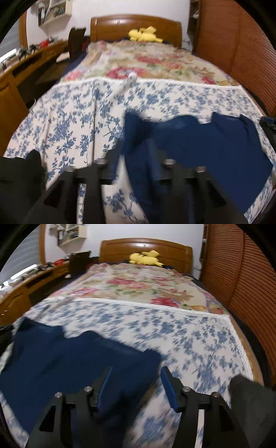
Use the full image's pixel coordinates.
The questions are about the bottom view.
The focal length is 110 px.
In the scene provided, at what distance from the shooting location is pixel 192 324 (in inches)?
10.67

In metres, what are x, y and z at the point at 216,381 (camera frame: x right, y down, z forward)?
(0.146, 0.071, 0.152)

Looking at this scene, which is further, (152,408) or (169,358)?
(169,358)

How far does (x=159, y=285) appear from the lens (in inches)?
20.75

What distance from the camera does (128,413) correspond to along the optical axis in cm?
12.5

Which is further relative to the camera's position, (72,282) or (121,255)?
(121,255)

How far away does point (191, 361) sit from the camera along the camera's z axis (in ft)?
0.619

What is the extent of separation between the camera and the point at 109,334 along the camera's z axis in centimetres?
22.9

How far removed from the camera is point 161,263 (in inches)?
39.51

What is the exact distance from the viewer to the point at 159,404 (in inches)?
5.29

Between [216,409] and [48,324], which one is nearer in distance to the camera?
[216,409]

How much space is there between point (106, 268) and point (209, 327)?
3.629ft

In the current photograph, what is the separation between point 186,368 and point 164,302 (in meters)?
0.265

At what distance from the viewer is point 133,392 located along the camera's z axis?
0.141 metres

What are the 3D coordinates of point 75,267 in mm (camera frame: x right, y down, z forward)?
(-770, -935, 907)

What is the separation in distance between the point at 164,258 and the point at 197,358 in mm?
1466

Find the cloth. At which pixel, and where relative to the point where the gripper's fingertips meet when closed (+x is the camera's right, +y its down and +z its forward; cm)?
[60, 358], offset (-15.1, -0.6, 3.9)

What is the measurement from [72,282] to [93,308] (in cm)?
53.1
